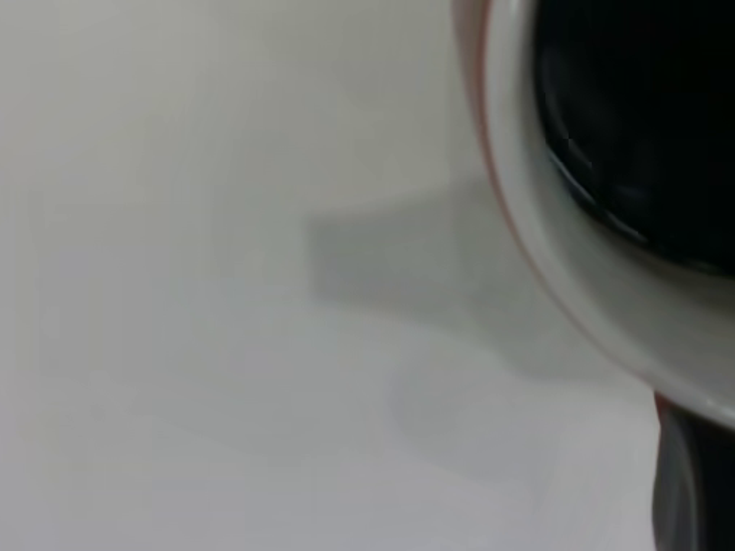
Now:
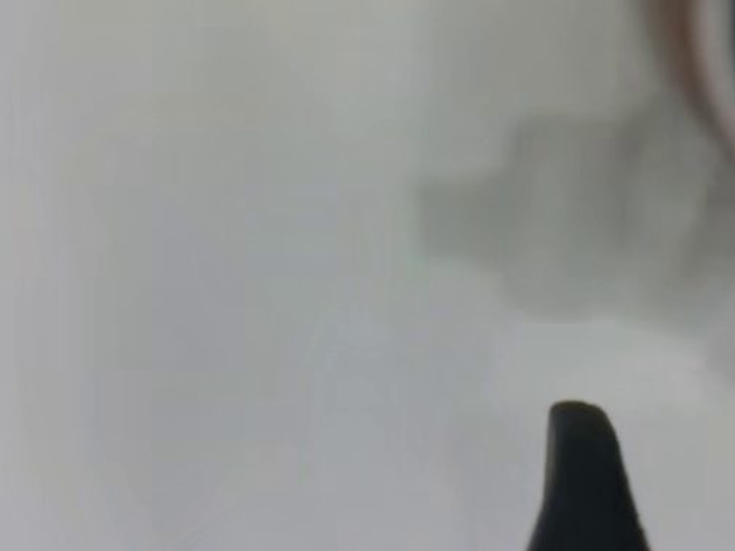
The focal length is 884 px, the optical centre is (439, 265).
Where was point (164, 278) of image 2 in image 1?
out of view
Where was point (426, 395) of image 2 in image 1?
[291, 388]
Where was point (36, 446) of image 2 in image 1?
out of view
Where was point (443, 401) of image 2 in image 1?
[314, 393]
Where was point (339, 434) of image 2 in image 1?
[191, 447]
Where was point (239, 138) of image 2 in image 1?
out of view
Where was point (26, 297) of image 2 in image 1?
out of view
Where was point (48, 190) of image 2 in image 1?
out of view
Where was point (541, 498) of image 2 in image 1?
on the gripper
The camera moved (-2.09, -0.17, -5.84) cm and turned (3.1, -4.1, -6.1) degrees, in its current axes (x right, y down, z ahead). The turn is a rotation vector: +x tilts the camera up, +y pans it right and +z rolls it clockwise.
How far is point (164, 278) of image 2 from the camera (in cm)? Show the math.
In image 1: out of view, so can't triangulate
Depth ≈ 28.6 cm
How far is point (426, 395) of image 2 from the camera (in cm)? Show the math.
In image 1: (291, 388)
Lens distortion: small
With the camera's turn undone = (291, 388) rotated by (-3.1, 4.1, 6.1) degrees = (340, 423)
Disparity in x = 340 − 426 = -86 px
Pixels from centre = 340 − 439 = -99 px
Depth = (focal length × move right − pixels from centre × move ahead) ÷ disparity = (884 × (-2.09) − (-99) × (-5.84)) ÷ (-86) = (-1847.56 − 578.16) ÷ (-86) = -2425.72 ÷ (-86) = 28.2 cm
